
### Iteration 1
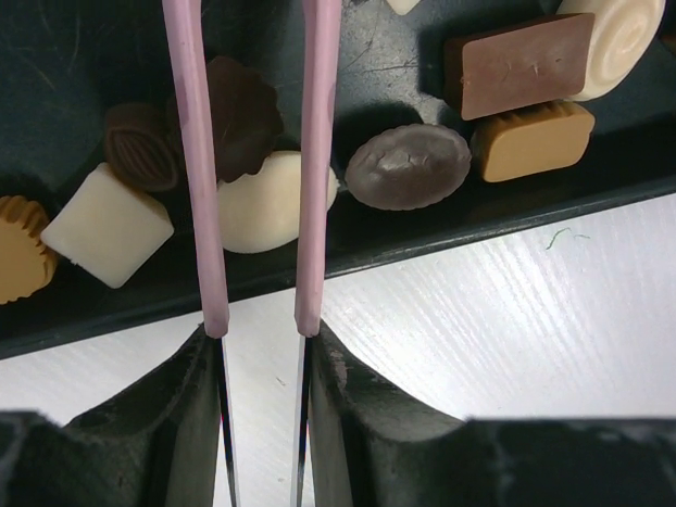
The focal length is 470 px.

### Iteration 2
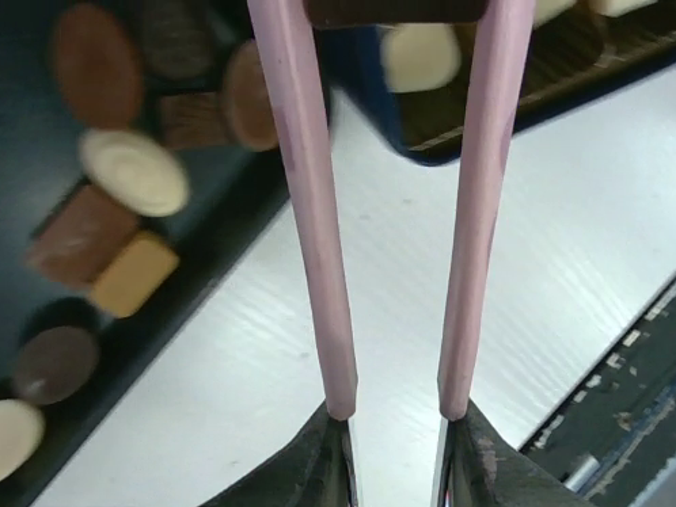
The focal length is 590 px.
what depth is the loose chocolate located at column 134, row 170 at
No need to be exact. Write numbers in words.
Eight inches
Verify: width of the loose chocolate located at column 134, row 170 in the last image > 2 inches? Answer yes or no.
No
